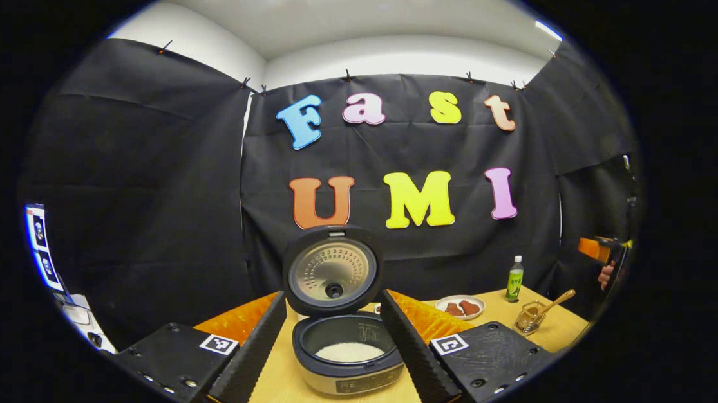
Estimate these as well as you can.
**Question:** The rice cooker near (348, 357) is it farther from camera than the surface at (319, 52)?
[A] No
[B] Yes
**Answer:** A

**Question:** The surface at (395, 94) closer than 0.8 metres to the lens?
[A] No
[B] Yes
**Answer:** A

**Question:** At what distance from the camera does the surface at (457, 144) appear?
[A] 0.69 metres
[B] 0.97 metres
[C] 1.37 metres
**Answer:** B

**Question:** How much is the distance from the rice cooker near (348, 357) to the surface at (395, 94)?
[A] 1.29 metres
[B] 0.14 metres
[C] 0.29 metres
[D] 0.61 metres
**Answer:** A

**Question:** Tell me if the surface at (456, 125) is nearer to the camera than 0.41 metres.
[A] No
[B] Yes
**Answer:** A

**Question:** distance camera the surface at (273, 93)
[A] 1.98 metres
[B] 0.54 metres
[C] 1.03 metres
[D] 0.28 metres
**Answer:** C

